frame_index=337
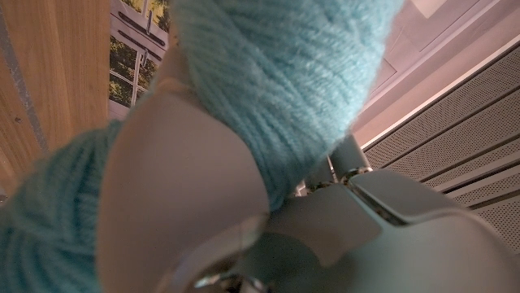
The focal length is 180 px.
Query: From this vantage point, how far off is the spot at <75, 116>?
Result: approximately 52.5 cm
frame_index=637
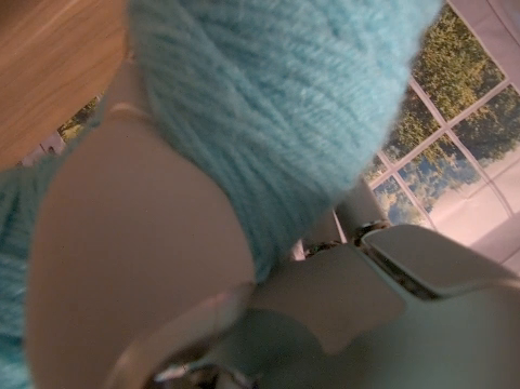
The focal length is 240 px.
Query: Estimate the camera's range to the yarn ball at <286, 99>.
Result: approximately 7.0 cm
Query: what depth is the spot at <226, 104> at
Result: approximately 6.8 cm
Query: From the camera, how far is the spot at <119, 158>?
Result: approximately 6.3 cm
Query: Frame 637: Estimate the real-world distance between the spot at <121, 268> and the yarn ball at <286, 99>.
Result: approximately 5.9 cm
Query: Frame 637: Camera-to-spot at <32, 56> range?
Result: approximately 33.8 cm
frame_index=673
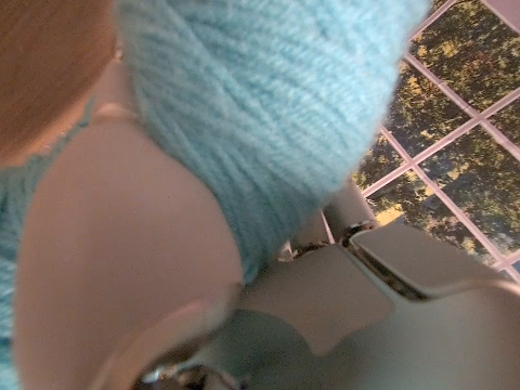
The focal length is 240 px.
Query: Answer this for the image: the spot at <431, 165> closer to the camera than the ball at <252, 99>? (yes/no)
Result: no
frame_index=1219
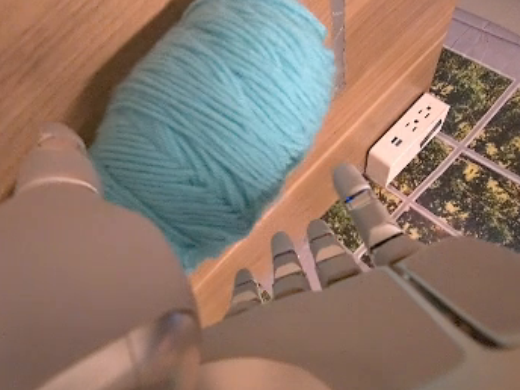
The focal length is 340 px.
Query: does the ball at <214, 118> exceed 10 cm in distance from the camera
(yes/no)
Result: yes
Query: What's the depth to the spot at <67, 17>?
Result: approximately 16.2 cm
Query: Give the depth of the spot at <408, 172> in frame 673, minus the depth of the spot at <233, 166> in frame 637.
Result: 43.0 cm
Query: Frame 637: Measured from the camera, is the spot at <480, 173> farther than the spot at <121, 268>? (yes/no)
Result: yes
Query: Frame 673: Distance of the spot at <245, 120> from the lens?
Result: approximately 6.9 cm
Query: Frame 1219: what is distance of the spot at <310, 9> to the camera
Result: approximately 28.7 cm
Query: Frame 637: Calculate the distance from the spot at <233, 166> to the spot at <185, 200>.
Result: approximately 1.6 cm
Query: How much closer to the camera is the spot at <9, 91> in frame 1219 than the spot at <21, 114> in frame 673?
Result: 9.1 cm
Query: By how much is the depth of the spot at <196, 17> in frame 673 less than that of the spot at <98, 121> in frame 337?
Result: 59.4 cm
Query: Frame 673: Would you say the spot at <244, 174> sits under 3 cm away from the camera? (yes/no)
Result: no
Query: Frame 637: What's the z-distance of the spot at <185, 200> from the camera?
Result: approximately 6.2 cm
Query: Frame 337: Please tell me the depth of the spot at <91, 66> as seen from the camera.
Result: approximately 49.8 cm
